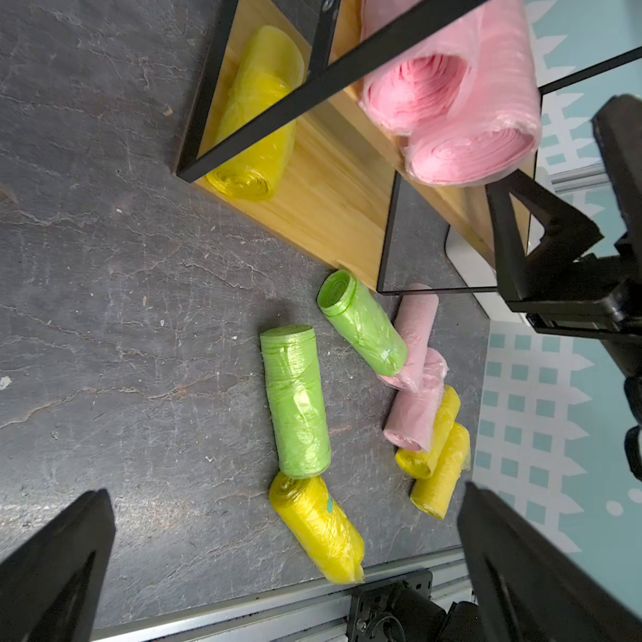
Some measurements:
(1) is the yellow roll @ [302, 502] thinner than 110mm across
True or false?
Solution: True
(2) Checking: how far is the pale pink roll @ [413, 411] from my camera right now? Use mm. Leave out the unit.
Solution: 467
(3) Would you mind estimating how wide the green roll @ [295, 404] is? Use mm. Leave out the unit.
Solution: 52
